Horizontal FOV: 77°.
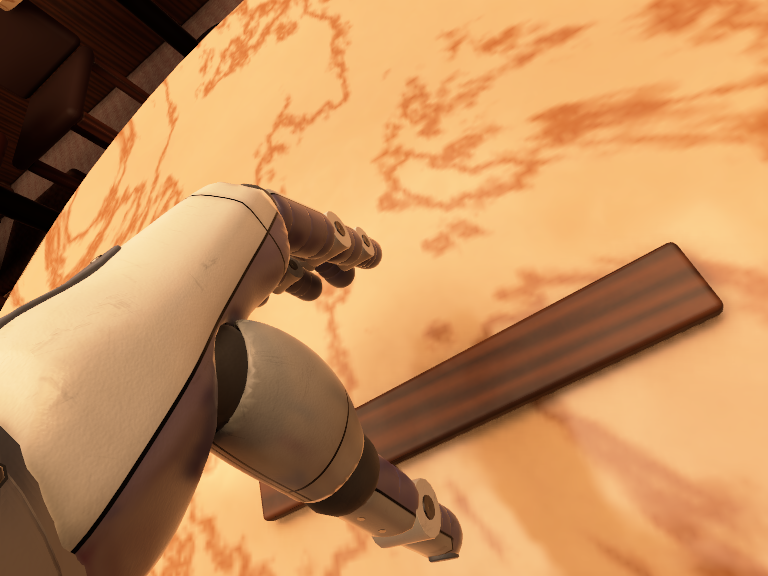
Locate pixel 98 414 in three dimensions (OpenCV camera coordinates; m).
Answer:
(-0.041, 0.018, 0.069)

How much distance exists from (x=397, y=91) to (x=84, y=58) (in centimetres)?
224.8

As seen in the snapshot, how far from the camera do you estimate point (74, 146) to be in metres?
3.021

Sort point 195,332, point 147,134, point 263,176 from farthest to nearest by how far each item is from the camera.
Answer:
point 147,134 > point 263,176 > point 195,332

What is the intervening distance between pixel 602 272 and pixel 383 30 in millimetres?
264

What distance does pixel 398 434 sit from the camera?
23.4cm

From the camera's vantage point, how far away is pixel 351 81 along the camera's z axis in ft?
1.220

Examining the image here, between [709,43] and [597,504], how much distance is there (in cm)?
21.5

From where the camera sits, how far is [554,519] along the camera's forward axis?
0.195 metres

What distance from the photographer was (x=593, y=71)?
0.258m

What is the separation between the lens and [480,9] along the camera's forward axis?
322mm

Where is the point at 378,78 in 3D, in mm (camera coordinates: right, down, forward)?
(-4, -153, 355)

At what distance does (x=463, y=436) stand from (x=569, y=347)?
0.211ft

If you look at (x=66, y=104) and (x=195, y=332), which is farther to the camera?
(x=66, y=104)

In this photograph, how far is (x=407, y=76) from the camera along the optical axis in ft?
1.110

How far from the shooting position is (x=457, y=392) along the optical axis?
8.88 inches

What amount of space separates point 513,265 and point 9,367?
0.212 meters

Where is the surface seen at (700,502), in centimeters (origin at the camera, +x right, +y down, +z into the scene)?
(11.2, 7.6, 17.2)

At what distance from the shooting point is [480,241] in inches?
10.20

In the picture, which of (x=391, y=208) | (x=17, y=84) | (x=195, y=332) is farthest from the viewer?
(x=17, y=84)

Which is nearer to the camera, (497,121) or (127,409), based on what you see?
(127,409)

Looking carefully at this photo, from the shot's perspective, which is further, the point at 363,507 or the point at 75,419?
the point at 363,507

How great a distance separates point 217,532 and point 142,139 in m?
0.443
